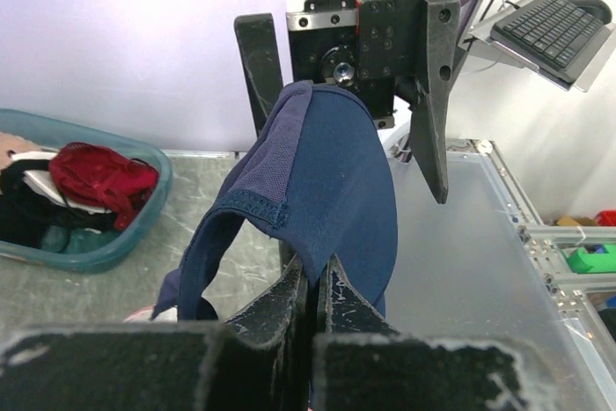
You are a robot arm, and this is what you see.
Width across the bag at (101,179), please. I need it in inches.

About 5.7 inches.

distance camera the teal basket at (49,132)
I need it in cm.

The depth is 65.0 centimetres.

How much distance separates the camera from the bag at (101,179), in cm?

Roughly 55.9 centimetres from the viewpoint.

